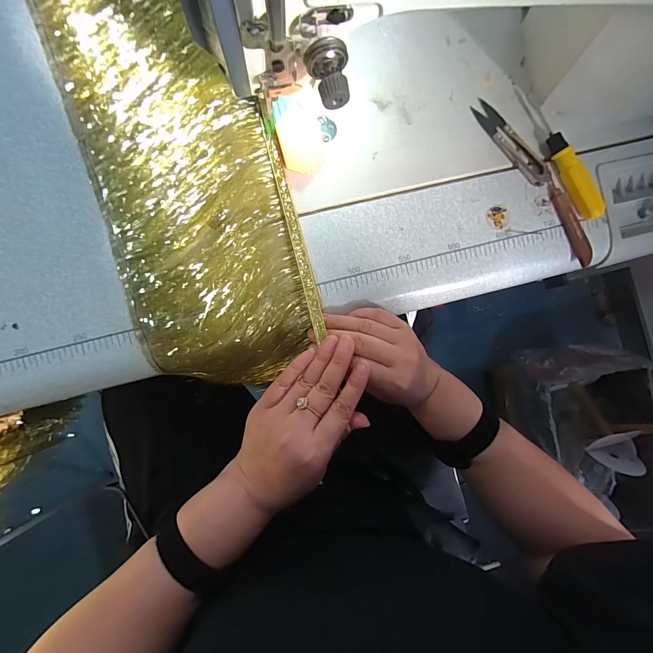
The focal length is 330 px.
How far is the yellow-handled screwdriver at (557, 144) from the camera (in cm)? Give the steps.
Opposite edges: (513, 82), (588, 219)
True size across the line of sight ≈ 15.0 cm
Size in the image = sqrt((588 - 513)^2 + (219 - 82)^2) = 156 px
Distance from the camera = focal length * true size / size in the image = 330 * 15.0 / 156 = 31.7 cm
